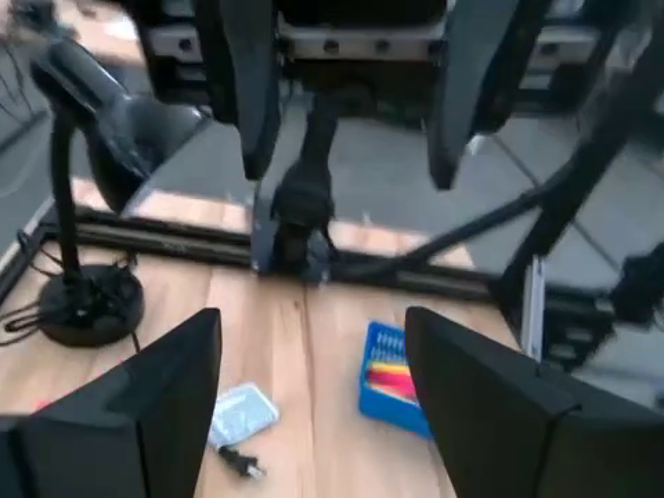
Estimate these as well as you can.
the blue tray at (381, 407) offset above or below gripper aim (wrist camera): down 28.6 cm
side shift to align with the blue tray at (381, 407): right 10.9 cm
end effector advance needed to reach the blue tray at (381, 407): 32.5 cm
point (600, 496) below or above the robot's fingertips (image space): below
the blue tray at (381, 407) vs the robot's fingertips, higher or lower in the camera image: lower
